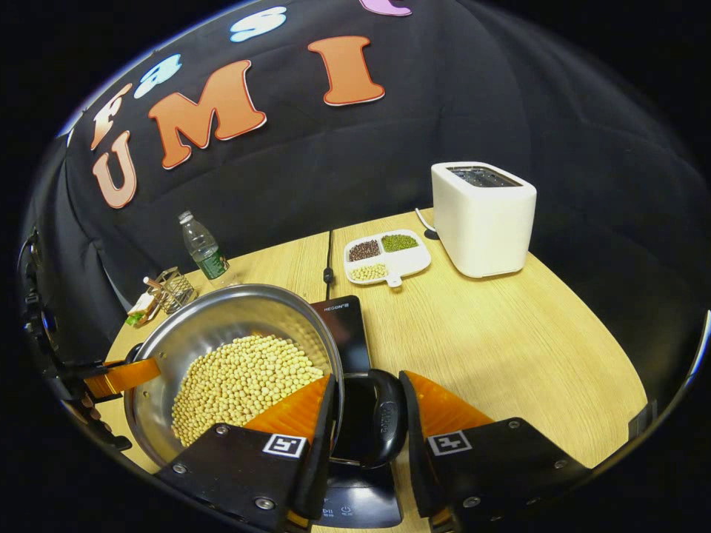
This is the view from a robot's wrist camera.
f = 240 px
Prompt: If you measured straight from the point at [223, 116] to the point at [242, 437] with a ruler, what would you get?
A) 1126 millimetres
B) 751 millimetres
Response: B

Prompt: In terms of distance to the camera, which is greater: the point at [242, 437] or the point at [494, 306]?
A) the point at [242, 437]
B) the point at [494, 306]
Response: B

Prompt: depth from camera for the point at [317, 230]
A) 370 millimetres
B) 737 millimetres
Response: B

